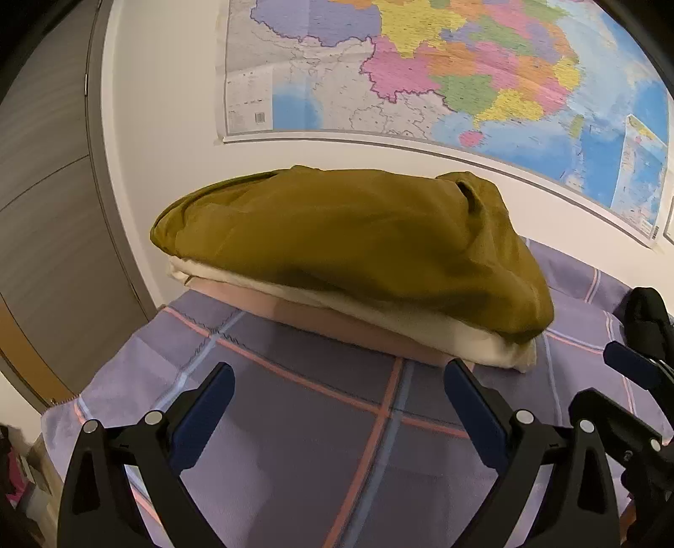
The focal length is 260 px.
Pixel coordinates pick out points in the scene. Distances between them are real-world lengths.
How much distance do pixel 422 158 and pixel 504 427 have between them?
15.39 inches

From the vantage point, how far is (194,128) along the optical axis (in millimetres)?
527

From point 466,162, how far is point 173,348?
1.429 feet

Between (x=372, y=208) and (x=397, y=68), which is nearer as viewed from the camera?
(x=372, y=208)

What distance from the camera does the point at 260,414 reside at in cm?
15.9

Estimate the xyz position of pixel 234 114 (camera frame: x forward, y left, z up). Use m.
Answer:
(0.459, 0.201, 0.378)

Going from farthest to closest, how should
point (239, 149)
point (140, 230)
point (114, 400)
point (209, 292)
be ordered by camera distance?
point (140, 230) > point (239, 149) > point (209, 292) > point (114, 400)

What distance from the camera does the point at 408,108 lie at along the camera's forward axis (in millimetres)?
319

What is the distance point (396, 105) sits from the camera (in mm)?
324

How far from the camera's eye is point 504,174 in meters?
0.300

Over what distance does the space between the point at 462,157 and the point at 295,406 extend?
1.268 feet

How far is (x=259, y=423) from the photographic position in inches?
6.04

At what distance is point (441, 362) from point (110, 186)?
122.7cm

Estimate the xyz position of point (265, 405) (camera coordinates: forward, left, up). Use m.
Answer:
(0.165, 0.042, -0.079)

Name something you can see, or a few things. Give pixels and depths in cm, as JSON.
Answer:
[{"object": "mustard-yellow garment", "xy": [350, 240], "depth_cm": 17.6}, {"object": "purple checked bedcover", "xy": [337, 443], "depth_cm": 14.5}]

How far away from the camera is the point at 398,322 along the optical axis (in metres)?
0.179

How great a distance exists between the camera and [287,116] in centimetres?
41.2

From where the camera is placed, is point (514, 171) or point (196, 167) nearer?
point (514, 171)
